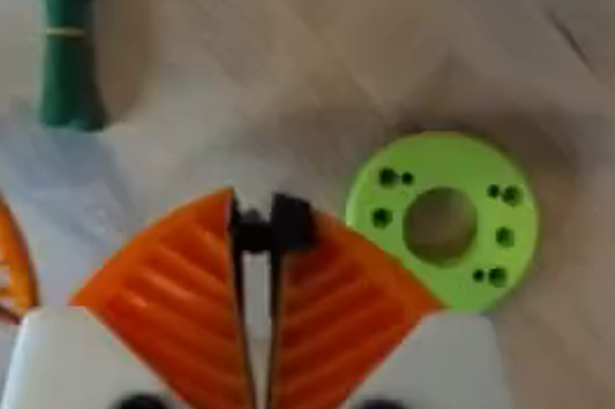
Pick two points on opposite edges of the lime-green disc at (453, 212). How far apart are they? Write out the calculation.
True size ≈ 8.9 cm
Edges: (381, 152), (525, 271)
Size in the image = √((525 - 381)² + (271 - 152)²) = 187 px
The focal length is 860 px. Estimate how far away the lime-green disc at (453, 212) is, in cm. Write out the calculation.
Distance = focal length × true size / size in the image = 860 × 8.9 / 187 = 40.9 cm
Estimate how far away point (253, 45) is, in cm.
43.0
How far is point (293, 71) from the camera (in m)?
0.430
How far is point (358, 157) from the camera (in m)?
0.432
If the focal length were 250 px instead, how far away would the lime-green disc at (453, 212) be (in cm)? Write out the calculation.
Distance = focal length × true size / size in the image = 250 × 8.9 / 187 = 11.9 cm
